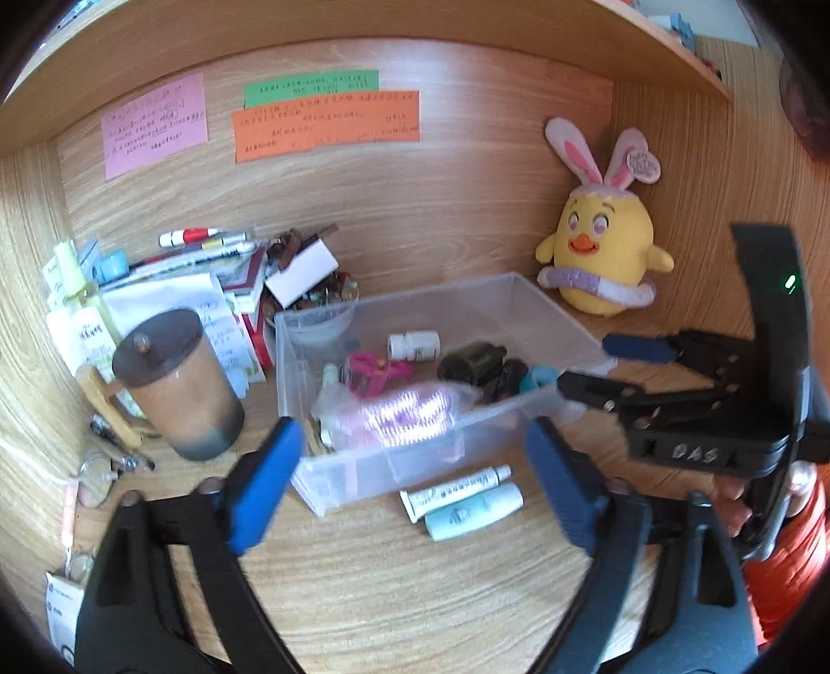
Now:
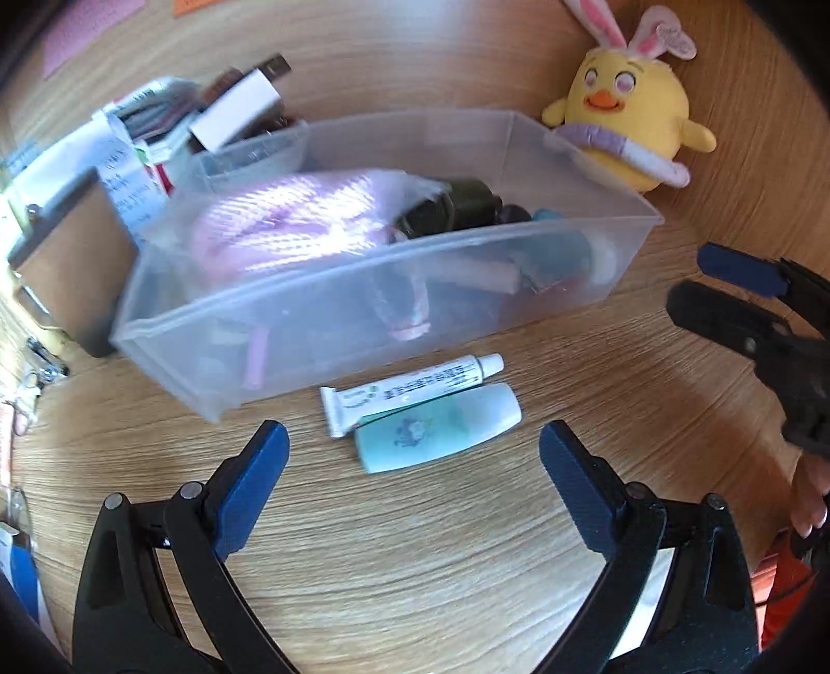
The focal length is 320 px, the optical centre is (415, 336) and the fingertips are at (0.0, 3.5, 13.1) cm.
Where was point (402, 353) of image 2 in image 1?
[447, 468]
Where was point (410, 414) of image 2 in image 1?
[458, 505]
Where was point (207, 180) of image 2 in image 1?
[287, 332]
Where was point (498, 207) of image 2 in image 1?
[504, 357]
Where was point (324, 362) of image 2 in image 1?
[398, 476]
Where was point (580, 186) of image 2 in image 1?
[561, 338]
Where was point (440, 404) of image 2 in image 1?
[475, 499]
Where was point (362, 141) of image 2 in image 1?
[403, 309]
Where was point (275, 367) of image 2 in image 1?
[365, 481]
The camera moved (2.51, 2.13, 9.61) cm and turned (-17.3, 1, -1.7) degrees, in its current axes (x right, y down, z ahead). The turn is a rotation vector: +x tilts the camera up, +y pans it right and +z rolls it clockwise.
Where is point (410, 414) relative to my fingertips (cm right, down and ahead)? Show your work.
Match in image 1: (458, 505)
Lens distortion: too large to triangulate
Depth ≈ 13.2 cm
Right of the camera = (x − centre x) × depth / focal length = (410 − 415) × 13.2 / 320 = -0.2 cm
Down from the camera = (y − centre y) × depth / focal length = (414 − 336) × 13.2 / 320 = 3.2 cm
From the fingertips = (right, down, depth) − fingertips = (-0.2, 3.2, 13.2) − (0.0, 3.5, 13.1) = (-0.2, -0.3, 0.1) cm
Would closing now pinch that exact spot? yes
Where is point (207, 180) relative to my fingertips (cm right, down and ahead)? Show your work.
Match in image 1: (287, 332)
Lens distortion: too large to triangulate
Depth ≈ 17.4 cm
Right of the camera ≈ -14.9 cm
Down from the camera ≈ -11.3 cm
From the fingertips = (right, down, depth) − fingertips = (-14.9, -11.3, 17.4) − (0.0, 3.5, 13.1) = (-14.9, -14.8, 4.3) cm
Would closing now pinch that exact spot? no
